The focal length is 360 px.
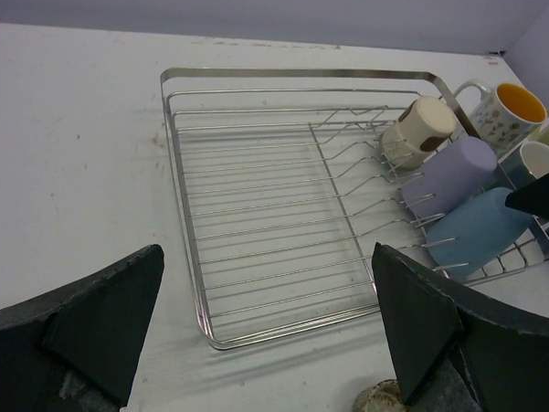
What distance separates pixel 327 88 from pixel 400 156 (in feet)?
0.663

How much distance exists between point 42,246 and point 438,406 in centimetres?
41.3

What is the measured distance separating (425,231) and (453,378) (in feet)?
1.486

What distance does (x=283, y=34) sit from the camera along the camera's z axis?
2.286 ft

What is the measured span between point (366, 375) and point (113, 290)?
1.165ft

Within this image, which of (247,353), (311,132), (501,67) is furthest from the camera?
(501,67)

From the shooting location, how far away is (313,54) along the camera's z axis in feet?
2.216

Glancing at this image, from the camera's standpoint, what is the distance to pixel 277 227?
45.7 centimetres

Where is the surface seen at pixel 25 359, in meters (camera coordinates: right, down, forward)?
(-0.050, 0.031, 0.071)

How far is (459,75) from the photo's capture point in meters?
0.754

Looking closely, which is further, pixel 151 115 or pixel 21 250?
pixel 151 115

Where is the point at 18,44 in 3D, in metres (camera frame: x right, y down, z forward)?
(-0.371, -0.235, 0.525)

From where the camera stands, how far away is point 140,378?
33.9 centimetres

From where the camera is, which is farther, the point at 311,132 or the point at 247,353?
the point at 311,132

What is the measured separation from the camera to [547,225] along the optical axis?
55.2cm

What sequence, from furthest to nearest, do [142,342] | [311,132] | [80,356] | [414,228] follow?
[311,132]
[414,228]
[142,342]
[80,356]

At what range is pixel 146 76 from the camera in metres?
0.547

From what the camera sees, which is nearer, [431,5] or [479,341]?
[479,341]

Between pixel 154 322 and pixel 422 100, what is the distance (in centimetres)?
43.2

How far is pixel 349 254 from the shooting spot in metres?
0.460

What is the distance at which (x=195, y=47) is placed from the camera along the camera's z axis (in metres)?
0.608

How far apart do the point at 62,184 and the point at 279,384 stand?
13.23 inches

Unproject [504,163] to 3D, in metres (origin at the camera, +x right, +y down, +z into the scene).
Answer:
(0.333, -0.062, 0.503)
